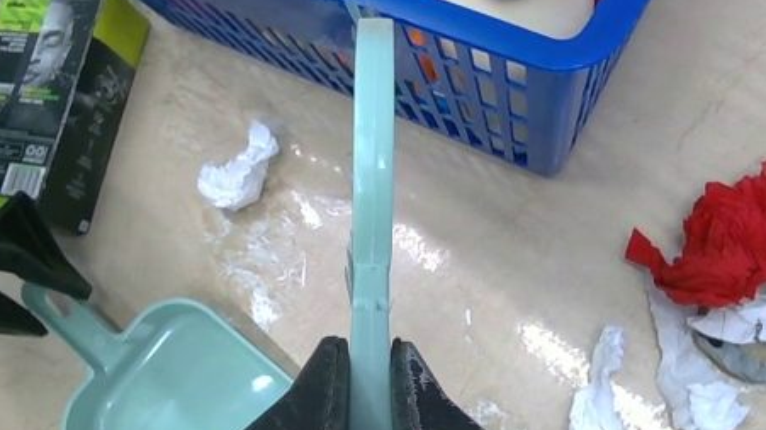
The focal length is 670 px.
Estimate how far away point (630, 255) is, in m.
0.387
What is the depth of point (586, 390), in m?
0.380
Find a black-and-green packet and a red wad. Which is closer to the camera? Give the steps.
Black-and-green packet: at (61, 94), depth: about 47.0 cm
Red wad: at (739, 235), depth: about 35.9 cm
Depths: 35.9 < 47.0
Closer to the camera: red wad
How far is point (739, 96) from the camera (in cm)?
40.3
